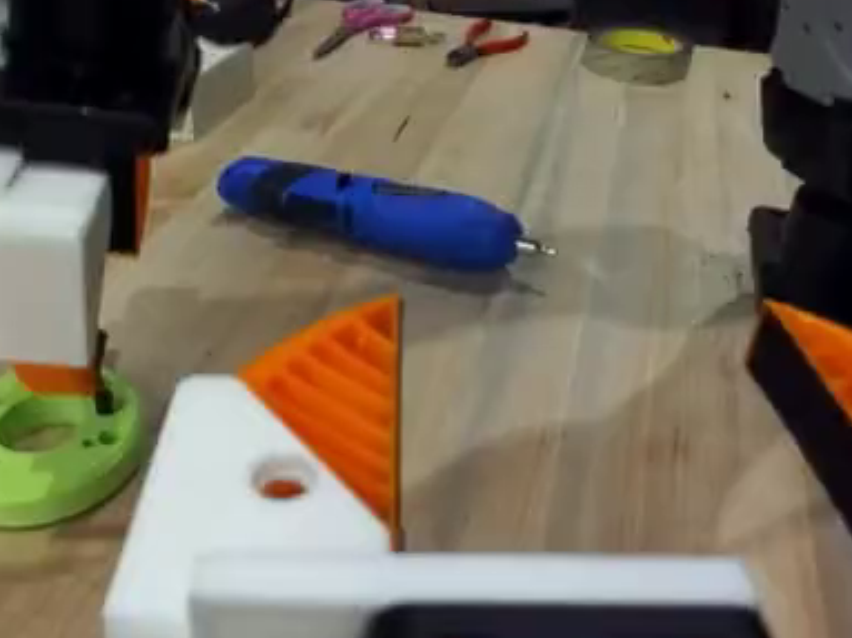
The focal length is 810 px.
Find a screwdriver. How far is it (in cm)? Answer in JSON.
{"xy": [441, 227], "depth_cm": 48.5}
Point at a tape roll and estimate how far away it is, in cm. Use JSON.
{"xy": [639, 56], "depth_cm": 79.2}
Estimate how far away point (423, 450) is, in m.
0.382
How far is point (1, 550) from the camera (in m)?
0.328
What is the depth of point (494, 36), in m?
0.900
